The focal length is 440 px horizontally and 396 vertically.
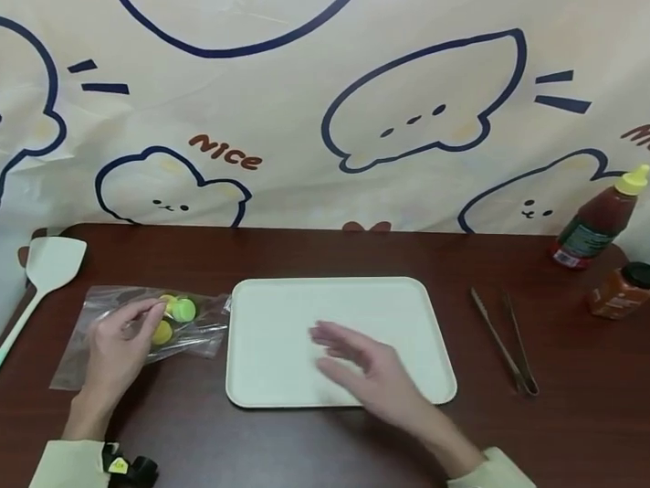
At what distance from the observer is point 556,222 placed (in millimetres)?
796

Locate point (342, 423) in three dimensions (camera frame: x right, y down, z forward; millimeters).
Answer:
(20, 246, 554)

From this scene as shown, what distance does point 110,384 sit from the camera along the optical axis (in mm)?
479

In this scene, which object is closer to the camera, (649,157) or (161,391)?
(161,391)

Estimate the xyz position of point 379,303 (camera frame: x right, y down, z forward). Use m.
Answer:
(0.079, 0.098, 0.668)

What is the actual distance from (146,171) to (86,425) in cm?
38.4

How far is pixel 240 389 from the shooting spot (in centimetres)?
56.0

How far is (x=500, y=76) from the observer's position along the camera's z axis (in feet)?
1.930

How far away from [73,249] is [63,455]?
0.345m

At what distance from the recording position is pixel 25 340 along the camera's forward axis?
0.590 metres

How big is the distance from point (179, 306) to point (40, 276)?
0.784 ft

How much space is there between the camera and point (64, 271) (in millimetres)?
642

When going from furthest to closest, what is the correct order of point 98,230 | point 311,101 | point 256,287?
point 98,230 → point 256,287 → point 311,101

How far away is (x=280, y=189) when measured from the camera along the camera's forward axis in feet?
2.254

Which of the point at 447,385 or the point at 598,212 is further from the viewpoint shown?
the point at 598,212

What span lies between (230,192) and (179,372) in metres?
0.303

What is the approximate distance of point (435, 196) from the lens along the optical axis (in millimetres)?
746

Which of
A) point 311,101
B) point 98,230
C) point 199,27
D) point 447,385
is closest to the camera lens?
point 199,27

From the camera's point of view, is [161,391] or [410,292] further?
[410,292]

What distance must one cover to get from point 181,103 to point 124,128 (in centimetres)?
11.9

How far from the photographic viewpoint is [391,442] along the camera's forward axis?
552 mm

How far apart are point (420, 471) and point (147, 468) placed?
312 millimetres

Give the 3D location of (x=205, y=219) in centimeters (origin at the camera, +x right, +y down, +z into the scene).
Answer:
(-21.3, -4.9, 75.8)
